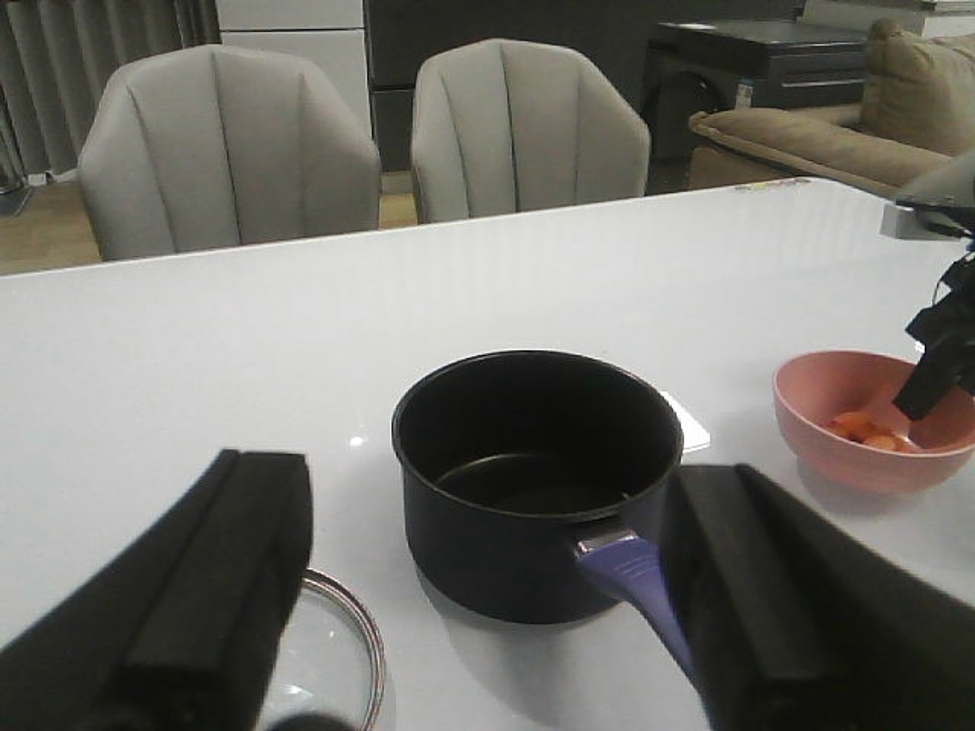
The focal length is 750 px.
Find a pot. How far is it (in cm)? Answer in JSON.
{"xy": [537, 456], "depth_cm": 53.7}
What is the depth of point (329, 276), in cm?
84.1
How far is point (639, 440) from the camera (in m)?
0.478
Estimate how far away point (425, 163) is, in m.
1.312
